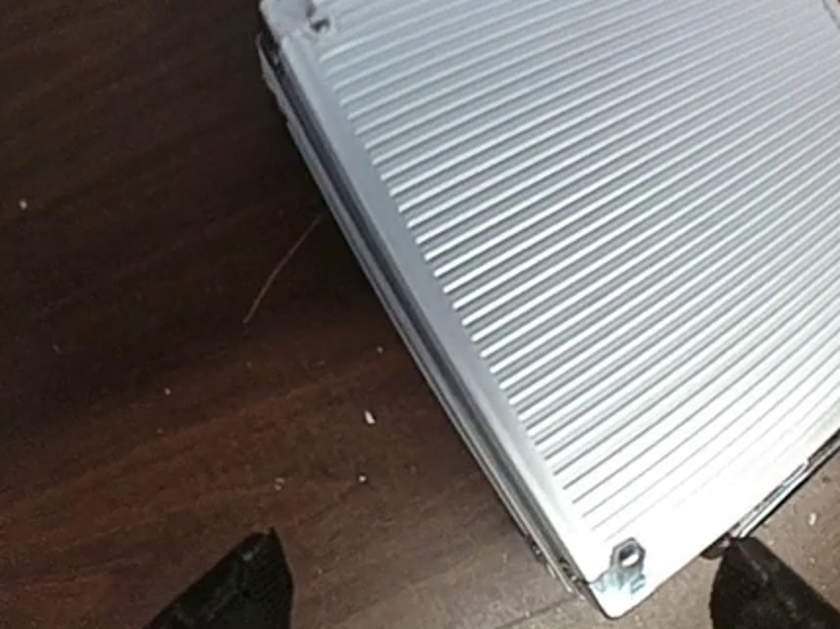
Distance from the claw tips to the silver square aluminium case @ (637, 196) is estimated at 12 centimeters.
